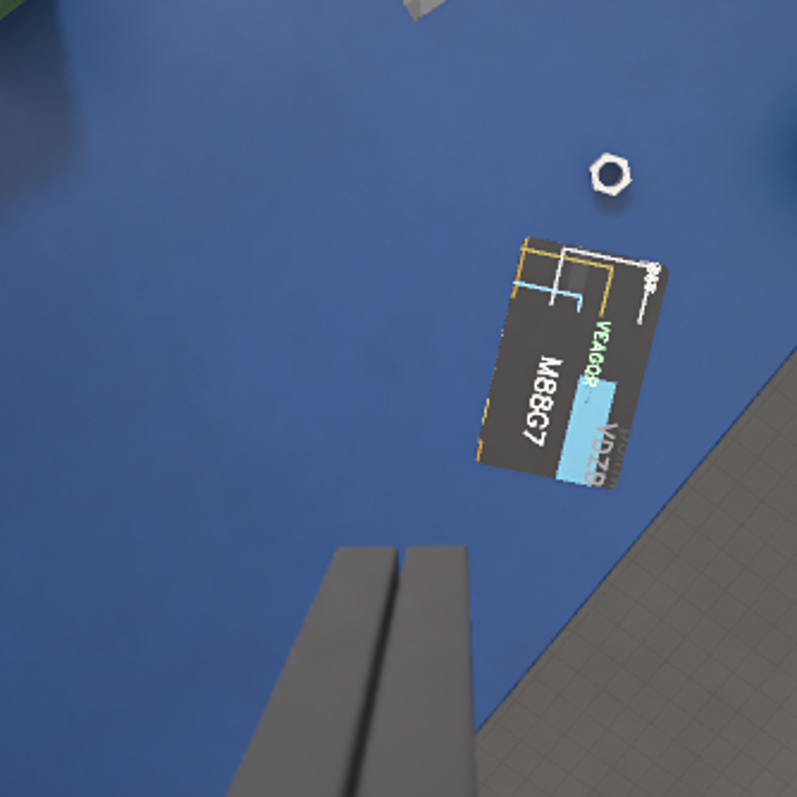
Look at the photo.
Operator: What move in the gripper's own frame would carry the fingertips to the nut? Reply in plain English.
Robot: 1.8 inches right, 1.5 inches up and 8.2 inches forward to reach the nut.
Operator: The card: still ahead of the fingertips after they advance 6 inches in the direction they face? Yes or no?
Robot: Yes.
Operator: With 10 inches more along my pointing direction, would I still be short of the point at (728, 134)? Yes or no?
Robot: No.
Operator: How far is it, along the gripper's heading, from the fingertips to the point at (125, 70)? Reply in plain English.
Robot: The point at (125, 70) is 8.4 inches ahead.
